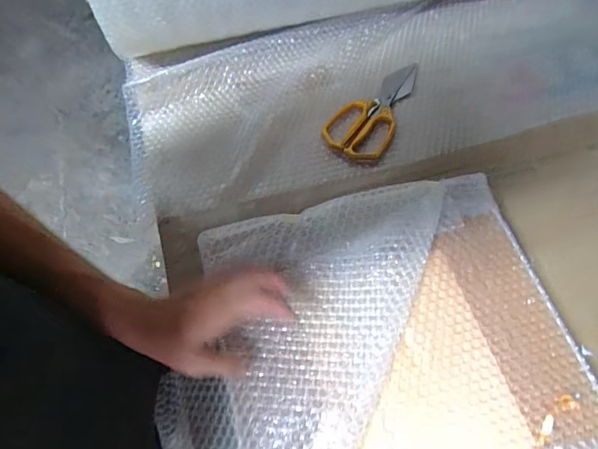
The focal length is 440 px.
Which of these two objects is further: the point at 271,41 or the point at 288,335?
the point at 271,41

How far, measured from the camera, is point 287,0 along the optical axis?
625 mm

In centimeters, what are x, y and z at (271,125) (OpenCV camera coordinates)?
(-4.2, -15.2, 67.4)

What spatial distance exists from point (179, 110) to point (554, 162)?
58.3cm

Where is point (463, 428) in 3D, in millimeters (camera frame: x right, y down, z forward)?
(162, 200, 431)

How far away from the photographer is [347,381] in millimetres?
430

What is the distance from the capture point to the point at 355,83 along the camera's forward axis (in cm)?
72.1

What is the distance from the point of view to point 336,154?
2.144 ft

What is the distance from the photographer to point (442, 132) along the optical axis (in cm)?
67.2

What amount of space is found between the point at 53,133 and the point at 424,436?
195.5 centimetres

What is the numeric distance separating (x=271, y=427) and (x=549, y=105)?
61.8 cm

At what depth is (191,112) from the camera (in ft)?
2.297

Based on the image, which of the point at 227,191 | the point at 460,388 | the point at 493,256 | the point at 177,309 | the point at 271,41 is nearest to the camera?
the point at 177,309

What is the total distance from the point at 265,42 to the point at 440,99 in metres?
0.297

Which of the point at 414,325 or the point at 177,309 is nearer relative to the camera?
the point at 177,309

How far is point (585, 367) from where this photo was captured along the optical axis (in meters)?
0.462

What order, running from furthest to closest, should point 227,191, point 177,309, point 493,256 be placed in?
point 227,191 > point 493,256 > point 177,309

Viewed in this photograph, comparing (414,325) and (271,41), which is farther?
(271,41)

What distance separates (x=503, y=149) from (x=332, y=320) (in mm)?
388

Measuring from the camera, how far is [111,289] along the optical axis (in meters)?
0.376

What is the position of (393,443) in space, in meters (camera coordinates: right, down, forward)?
(0.091, 0.212, 0.425)

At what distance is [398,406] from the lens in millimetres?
441

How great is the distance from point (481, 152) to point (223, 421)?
0.501 meters
